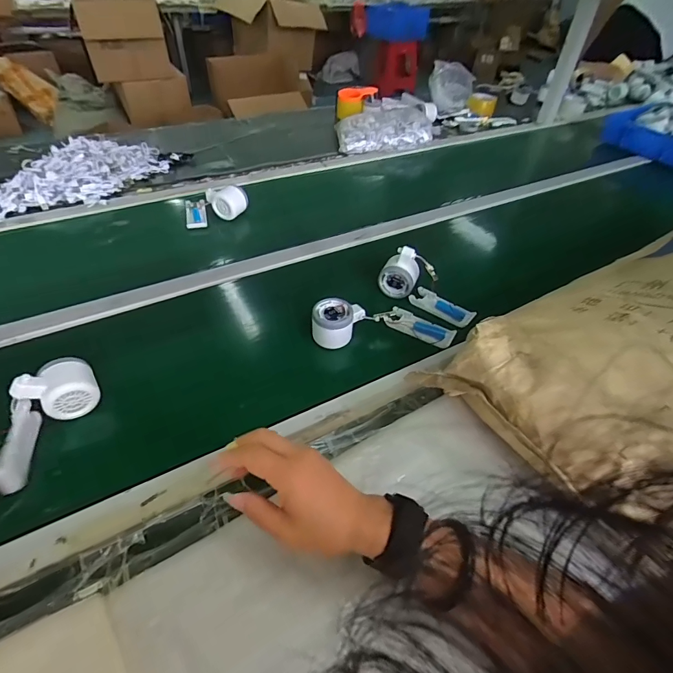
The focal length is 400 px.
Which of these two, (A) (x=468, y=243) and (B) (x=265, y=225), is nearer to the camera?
(B) (x=265, y=225)

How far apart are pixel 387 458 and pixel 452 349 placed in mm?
166

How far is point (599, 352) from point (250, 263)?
1.961 ft

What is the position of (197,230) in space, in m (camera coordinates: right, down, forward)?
(-0.280, -0.215, 0.800)

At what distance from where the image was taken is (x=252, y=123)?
126.1 centimetres

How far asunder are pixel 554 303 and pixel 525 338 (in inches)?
2.79

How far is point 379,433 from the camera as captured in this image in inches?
18.59

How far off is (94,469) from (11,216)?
1.953 feet

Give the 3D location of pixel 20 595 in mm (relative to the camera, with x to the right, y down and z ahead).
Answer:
(-281, 231, 353)

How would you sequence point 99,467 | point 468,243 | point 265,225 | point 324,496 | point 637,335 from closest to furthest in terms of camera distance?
1. point 324,496
2. point 637,335
3. point 99,467
4. point 265,225
5. point 468,243

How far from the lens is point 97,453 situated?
1.738 ft

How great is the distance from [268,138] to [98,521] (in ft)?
3.778

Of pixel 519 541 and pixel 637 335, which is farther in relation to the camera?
pixel 637 335

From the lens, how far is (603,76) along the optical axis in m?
1.509

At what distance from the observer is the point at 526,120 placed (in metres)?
1.337

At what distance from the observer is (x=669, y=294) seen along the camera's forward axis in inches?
16.98

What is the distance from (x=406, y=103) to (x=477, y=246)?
2.906 feet

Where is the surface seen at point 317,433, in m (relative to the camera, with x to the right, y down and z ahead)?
(-0.023, 0.115, 0.471)

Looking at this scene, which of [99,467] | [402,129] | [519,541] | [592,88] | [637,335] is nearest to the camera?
[519,541]

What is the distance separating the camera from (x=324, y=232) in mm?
902

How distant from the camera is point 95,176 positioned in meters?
0.860

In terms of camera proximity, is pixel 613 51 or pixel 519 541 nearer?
pixel 519 541

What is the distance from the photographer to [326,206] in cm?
88.8
